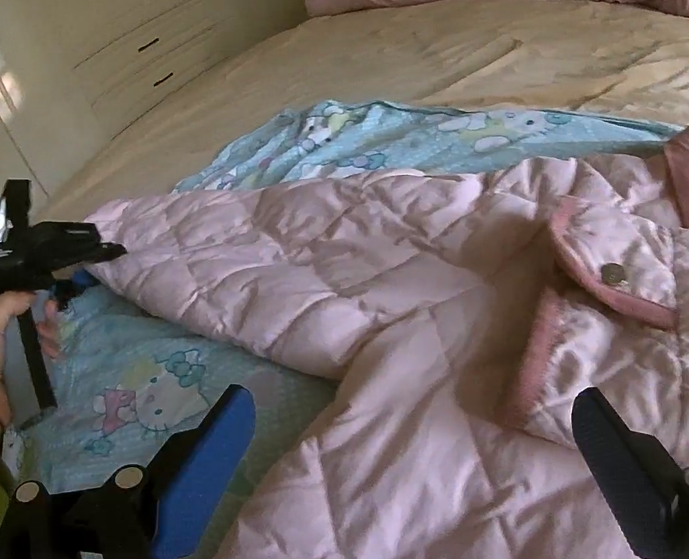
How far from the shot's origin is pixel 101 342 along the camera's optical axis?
1.176ft

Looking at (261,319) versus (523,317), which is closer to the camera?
(523,317)

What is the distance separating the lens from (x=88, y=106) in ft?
5.027

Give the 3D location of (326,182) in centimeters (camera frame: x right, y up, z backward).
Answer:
(-1.6, 8.0, -33.7)

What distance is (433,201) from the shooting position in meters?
0.278

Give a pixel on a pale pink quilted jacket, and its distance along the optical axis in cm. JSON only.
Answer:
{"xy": [485, 349], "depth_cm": 19.9}

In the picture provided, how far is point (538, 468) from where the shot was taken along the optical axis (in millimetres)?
151

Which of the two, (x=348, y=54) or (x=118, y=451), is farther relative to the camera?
(x=348, y=54)

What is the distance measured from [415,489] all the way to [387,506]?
0.049 feet

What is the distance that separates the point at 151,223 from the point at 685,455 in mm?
490

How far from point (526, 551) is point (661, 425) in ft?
0.251

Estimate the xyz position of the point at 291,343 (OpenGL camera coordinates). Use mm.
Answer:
(-32, -39, -247)

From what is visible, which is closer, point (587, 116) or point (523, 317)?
point (523, 317)

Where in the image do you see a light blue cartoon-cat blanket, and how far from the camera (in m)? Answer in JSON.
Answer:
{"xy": [149, 376], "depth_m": 0.306}

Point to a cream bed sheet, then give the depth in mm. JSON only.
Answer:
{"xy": [552, 60], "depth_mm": 520}

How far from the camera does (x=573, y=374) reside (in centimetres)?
15.7

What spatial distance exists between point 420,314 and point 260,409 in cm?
12.0

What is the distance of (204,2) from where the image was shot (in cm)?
176.3

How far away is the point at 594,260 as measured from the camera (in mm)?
180

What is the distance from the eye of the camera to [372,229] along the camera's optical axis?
0.286m
